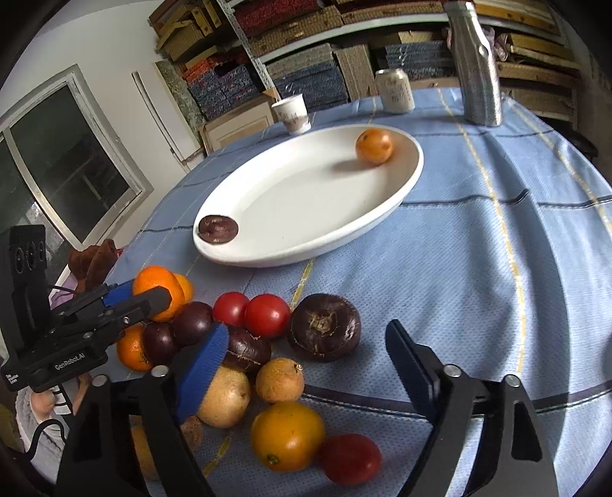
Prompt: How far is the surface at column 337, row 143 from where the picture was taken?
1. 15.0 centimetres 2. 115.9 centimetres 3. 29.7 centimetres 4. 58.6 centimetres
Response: 3. 29.7 centimetres

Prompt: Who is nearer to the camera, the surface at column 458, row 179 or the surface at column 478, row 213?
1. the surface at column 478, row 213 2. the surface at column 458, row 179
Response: 1. the surface at column 478, row 213

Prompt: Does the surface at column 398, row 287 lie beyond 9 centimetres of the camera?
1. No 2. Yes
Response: 2. Yes

